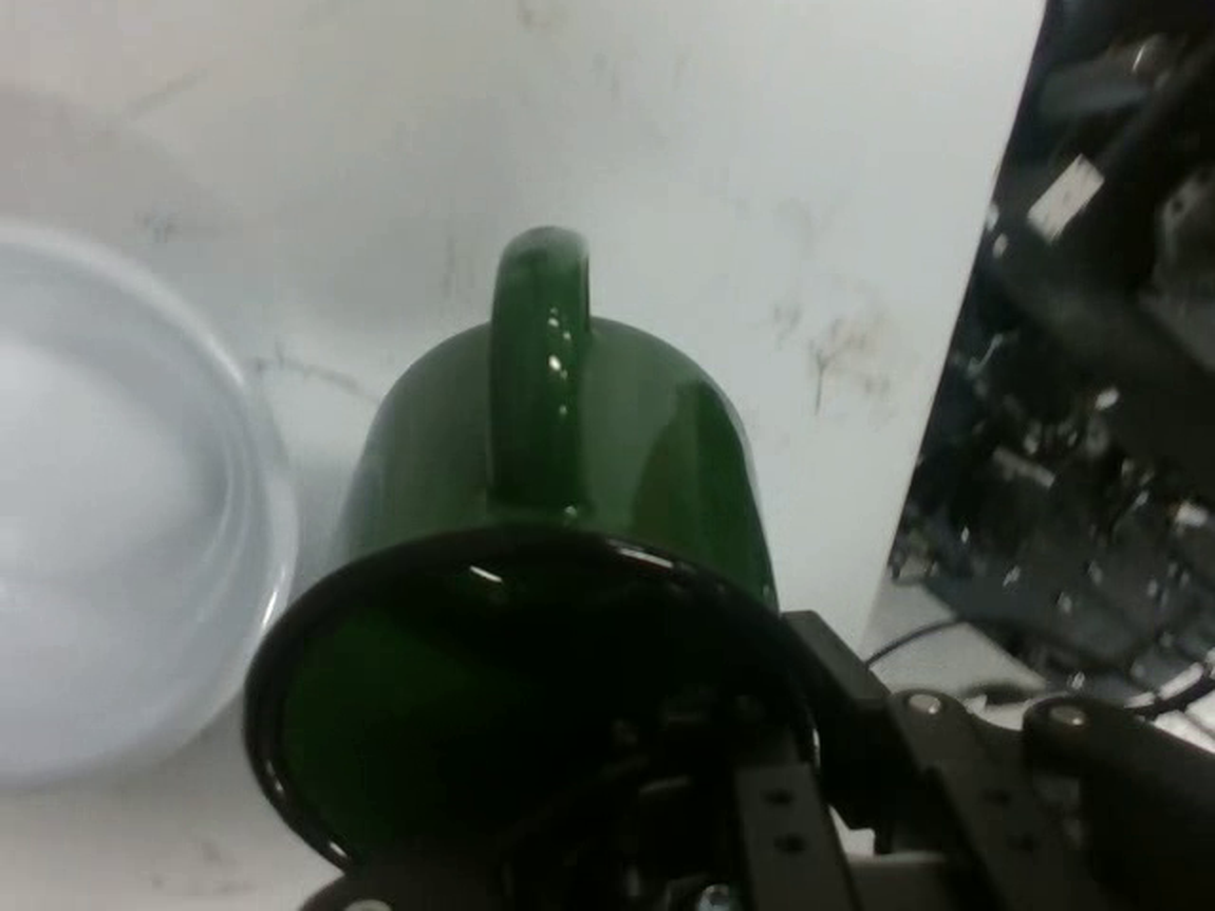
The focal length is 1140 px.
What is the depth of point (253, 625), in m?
0.287
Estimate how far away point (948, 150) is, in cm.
36.2
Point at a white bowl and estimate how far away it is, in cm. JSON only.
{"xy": [114, 551], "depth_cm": 35.4}
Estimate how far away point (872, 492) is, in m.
0.380
